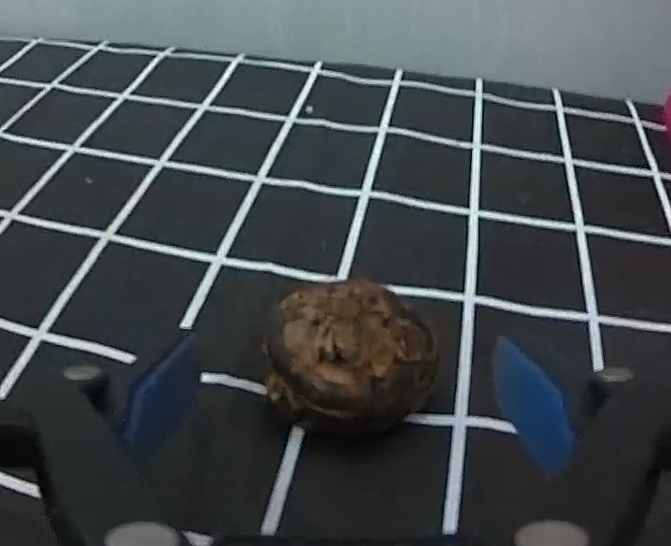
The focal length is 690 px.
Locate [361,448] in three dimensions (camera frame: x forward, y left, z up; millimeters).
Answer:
(169, -6, -44)

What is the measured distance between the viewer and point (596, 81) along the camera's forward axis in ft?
1.145

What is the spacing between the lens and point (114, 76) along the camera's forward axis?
0.316 metres

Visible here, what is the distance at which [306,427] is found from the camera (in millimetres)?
168

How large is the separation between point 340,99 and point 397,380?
179 mm

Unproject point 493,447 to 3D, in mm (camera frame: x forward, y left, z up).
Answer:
(170, -40, -45)

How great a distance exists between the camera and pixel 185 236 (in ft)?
0.750

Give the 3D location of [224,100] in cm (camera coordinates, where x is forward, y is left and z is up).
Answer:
(30.3, 5.0, 7.7)

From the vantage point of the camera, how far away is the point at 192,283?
21.2 cm

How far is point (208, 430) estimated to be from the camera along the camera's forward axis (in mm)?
171

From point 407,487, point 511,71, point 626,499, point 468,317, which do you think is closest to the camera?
point 626,499

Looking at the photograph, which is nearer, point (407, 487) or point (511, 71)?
point (407, 487)

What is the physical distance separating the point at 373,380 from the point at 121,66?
0.235 metres

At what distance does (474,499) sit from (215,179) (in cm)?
15.3

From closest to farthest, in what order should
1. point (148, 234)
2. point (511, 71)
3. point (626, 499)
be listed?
point (626, 499), point (148, 234), point (511, 71)

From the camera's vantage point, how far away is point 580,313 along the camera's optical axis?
209mm

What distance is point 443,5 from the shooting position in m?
0.340

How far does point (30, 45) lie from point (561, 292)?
0.301m

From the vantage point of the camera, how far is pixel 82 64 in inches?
12.83

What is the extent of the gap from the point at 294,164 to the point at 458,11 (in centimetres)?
14.3

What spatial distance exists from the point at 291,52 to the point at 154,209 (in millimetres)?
167

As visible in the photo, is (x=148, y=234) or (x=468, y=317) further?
(x=148, y=234)

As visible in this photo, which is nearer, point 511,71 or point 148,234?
point 148,234
